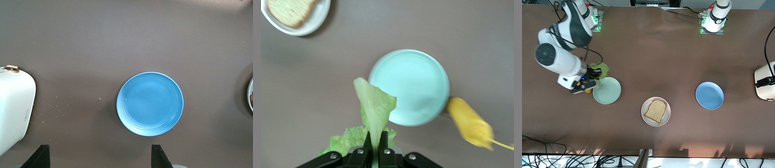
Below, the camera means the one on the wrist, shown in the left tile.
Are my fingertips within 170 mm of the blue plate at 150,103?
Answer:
No
